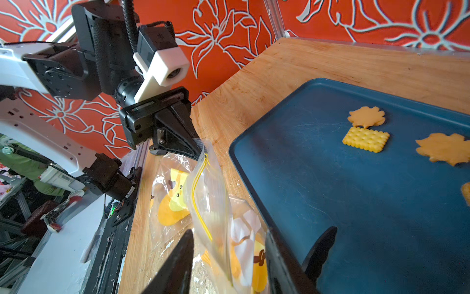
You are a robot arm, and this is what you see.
<question>Are my jaws positioned on the right of the blue tray at <390, 198>? Answer in JSON.</question>
<answer>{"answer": false}</answer>
<question>In the camera image, which side of the gripper is the yellow rectangular cookie at <366, 139> on: left or right? Answer in JSON.</question>
<answer>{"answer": "right"}</answer>
<question>Is the gripper located right or left of the orange flower cookie at <366, 116> in the camera view? Answer in JSON.</question>
<answer>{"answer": "left"}</answer>
<question>In the image, to move the blue tray at <390, 198> to the orange flower cookie at <366, 116>, is the direction down or up? Answer in JSON.</question>
<answer>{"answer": "up"}</answer>
<question>For the blue tray at <390, 198> to reach the yellow rectangular cookie at <366, 139>, which vertical direction in the image does it need to move? Answer in JSON.</question>
<answer>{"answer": "up"}</answer>
